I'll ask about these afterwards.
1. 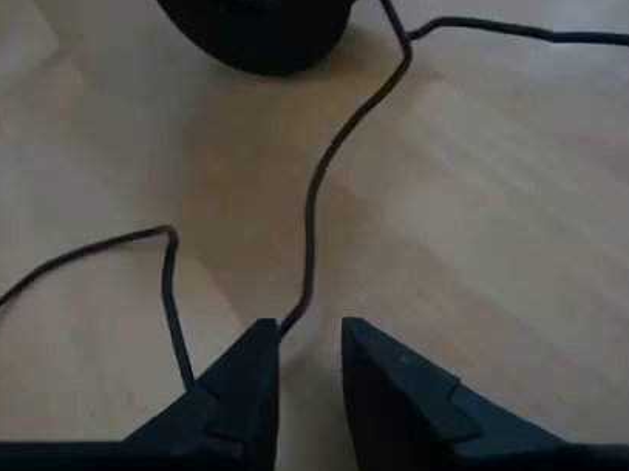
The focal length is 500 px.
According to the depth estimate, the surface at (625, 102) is 5.0 inches from the camera.
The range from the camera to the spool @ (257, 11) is 5.7 inches.
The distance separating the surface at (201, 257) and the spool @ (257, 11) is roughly 2.8 inches.
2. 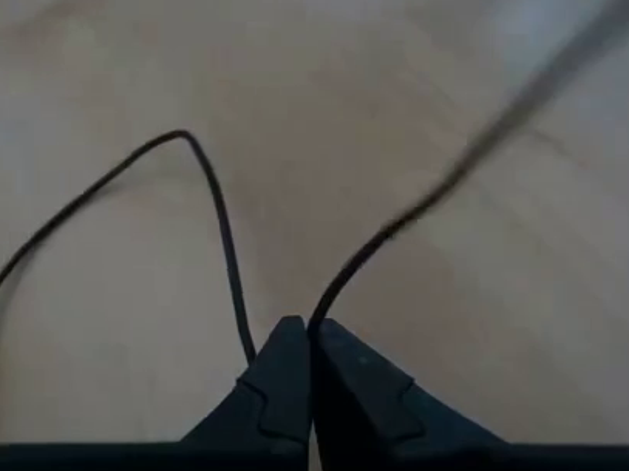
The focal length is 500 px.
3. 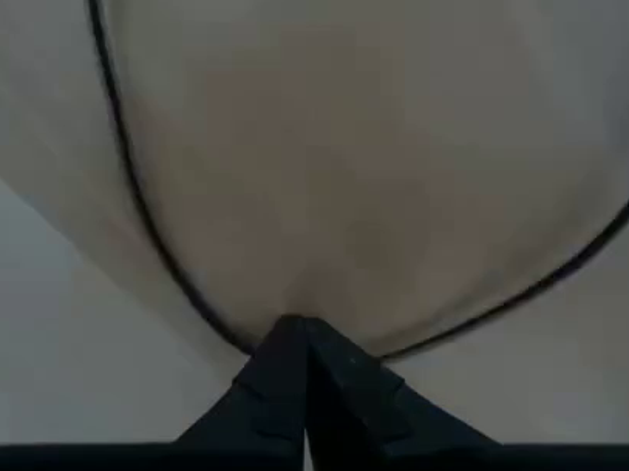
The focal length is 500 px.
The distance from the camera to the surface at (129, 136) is 3.9 inches.
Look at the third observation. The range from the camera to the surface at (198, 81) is 3.8 inches.
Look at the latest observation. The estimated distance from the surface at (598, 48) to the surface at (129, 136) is 3.5 inches.
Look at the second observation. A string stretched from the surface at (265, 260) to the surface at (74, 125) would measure 3.4 inches.
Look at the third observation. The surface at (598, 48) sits 3.8 inches from the camera.
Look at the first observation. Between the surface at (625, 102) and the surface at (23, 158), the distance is 7.9 inches.
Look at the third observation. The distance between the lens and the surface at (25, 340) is 4.4 inches.
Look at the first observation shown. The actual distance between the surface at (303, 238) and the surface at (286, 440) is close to 2.0 inches.
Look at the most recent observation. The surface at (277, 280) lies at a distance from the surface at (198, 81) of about 1.7 inches.
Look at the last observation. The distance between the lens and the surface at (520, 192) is 4.1 inches.
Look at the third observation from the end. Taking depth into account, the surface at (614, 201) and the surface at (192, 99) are 5.2 inches apart.
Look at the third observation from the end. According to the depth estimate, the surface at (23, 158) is 7.6 inches from the camera.
